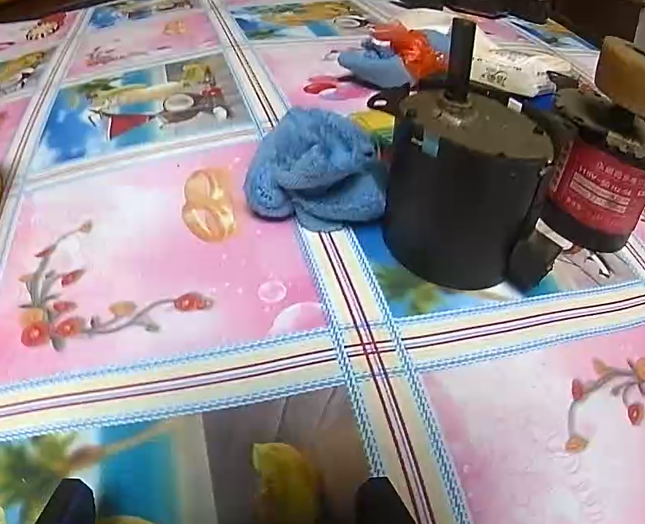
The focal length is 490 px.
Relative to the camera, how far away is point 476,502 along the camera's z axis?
12.1 cm

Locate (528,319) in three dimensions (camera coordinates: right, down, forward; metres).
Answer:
(0.076, 0.018, 0.171)

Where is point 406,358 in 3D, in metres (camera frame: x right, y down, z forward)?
(0.027, 0.030, 0.155)

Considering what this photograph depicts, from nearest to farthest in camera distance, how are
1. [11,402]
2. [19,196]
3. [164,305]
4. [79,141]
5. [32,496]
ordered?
1. [32,496]
2. [11,402]
3. [164,305]
4. [19,196]
5. [79,141]

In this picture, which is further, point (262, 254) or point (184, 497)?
point (262, 254)

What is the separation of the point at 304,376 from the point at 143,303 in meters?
0.07

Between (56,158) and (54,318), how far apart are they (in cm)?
12.6

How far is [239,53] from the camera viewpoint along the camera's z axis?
34.5 cm

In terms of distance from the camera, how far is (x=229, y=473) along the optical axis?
0.405ft

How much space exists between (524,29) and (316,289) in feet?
1.49

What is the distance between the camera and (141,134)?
25.8cm

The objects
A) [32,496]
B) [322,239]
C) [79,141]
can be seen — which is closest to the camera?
[32,496]

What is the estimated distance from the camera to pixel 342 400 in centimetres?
14.2

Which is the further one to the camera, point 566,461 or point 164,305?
point 164,305

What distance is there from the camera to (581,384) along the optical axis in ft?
0.50

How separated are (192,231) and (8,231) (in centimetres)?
9.4

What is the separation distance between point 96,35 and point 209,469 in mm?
454

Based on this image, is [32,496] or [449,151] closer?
[32,496]

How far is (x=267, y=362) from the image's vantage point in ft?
0.49

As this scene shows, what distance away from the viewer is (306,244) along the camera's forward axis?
0.19 meters

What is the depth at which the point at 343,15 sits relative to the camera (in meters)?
0.43

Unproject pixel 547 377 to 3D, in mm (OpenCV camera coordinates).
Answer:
(78, 35, 153)
